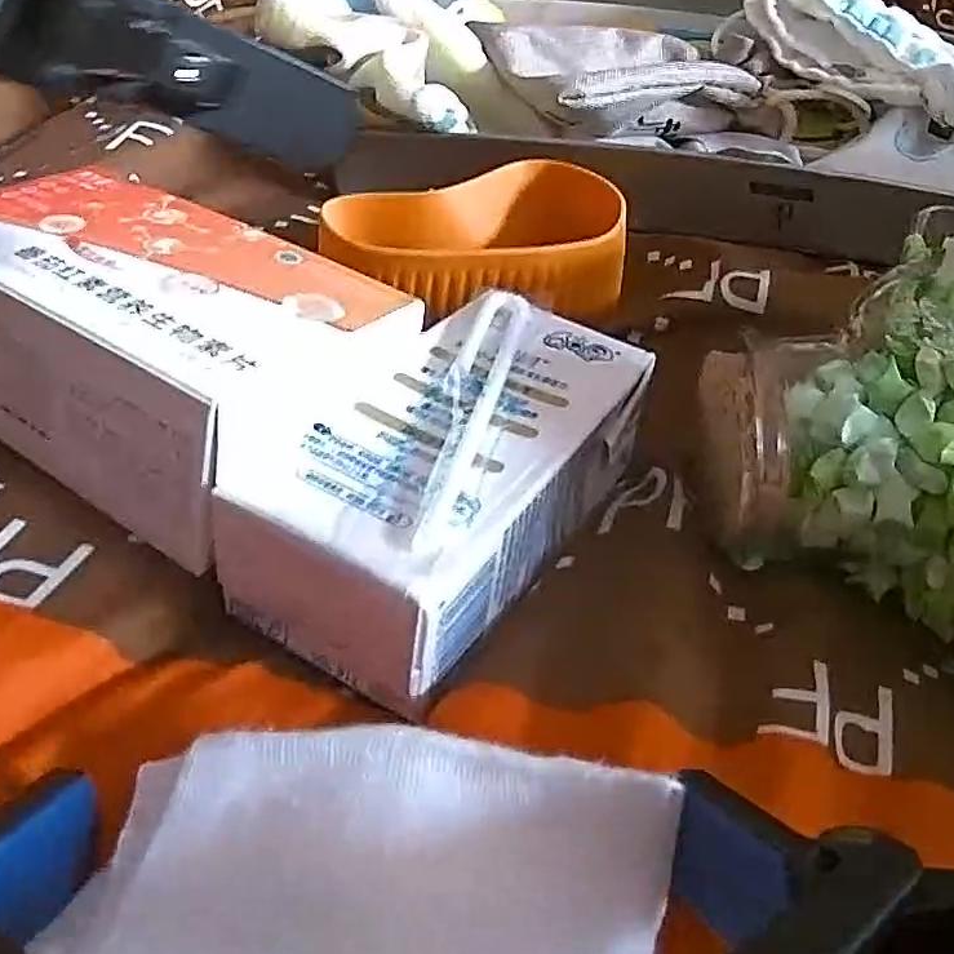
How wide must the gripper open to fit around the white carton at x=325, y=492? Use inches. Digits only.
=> 2.5
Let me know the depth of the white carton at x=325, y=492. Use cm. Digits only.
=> 19.3
